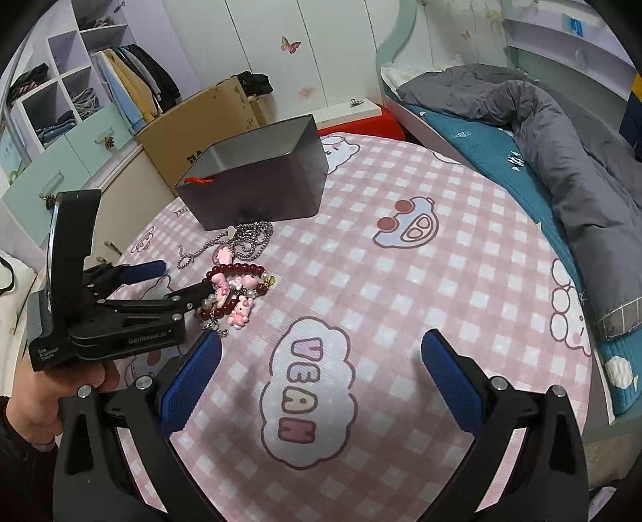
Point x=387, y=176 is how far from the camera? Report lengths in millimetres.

around 238 millimetres

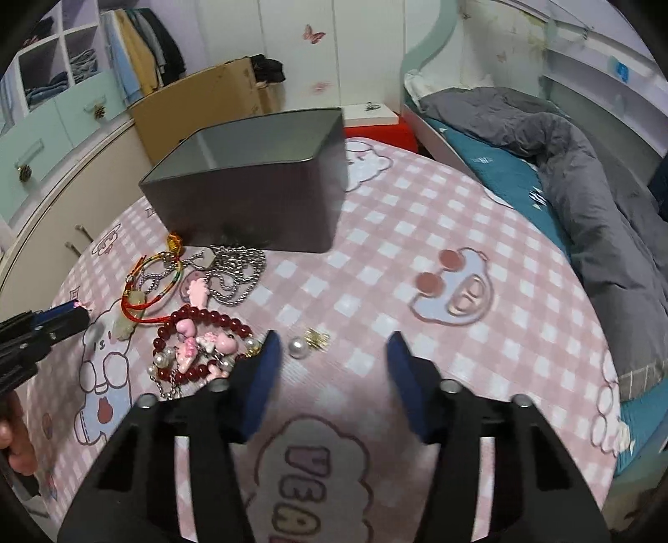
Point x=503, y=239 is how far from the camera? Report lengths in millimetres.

around 162 millimetres

